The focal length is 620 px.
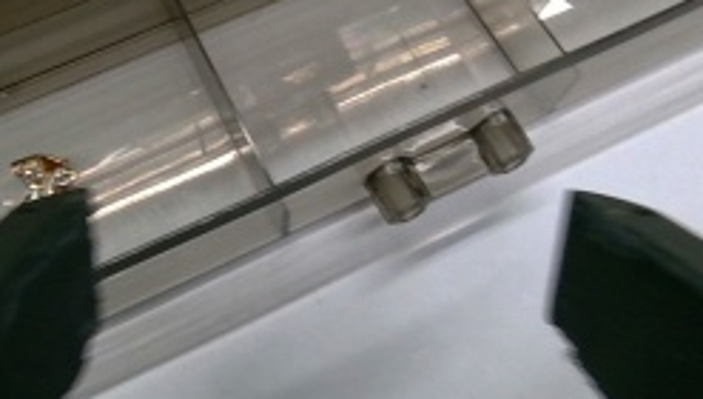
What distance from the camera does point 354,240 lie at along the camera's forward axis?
0.467ft

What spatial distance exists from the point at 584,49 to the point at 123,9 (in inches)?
4.46

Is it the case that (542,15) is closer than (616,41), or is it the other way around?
(616,41)

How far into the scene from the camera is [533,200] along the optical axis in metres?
0.150

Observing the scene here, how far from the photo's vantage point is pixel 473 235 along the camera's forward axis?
14.5 centimetres

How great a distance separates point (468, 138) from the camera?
13.4cm

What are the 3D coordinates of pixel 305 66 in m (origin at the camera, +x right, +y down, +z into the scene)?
(-0.012, -0.034, 0.159)

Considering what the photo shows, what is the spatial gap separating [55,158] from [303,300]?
0.069 metres

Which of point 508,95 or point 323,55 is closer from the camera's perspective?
point 508,95

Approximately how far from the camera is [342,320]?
135 mm

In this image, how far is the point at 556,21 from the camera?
6.73 inches

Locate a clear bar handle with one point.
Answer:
(448, 163)

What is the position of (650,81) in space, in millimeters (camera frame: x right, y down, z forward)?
(75, -30, 166)

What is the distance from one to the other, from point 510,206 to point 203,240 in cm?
7.3

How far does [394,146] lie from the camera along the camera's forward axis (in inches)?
4.87

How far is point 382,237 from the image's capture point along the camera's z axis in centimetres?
14.3

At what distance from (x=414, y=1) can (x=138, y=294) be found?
4.13 inches
